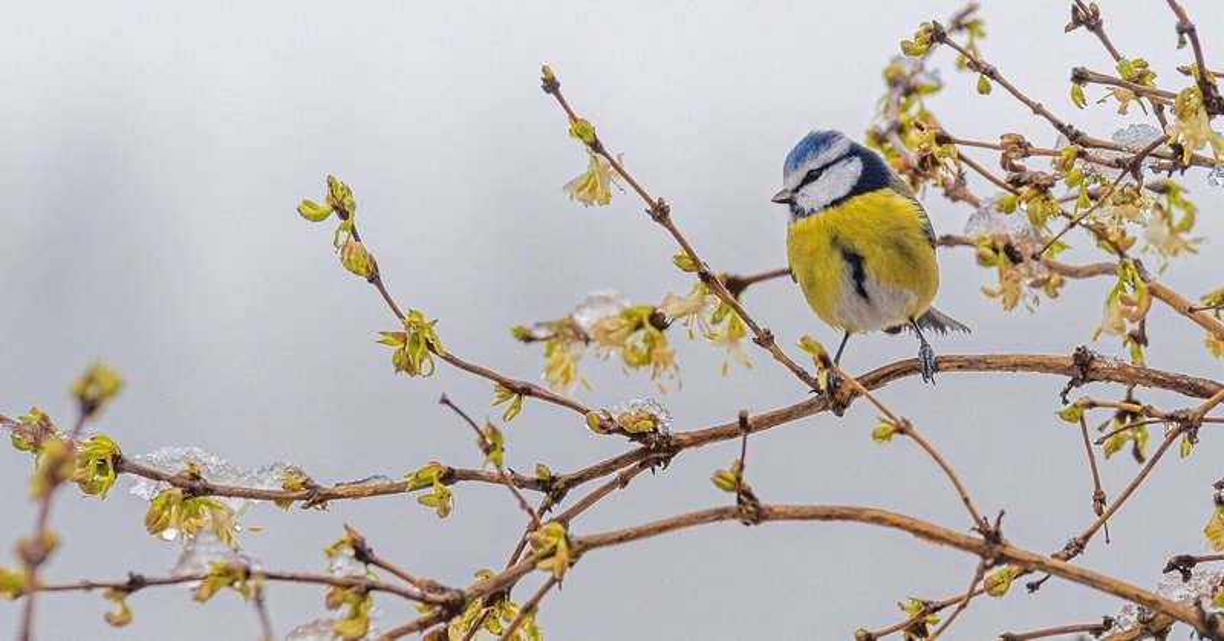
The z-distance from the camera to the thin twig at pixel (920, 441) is 62.0 centimetres.
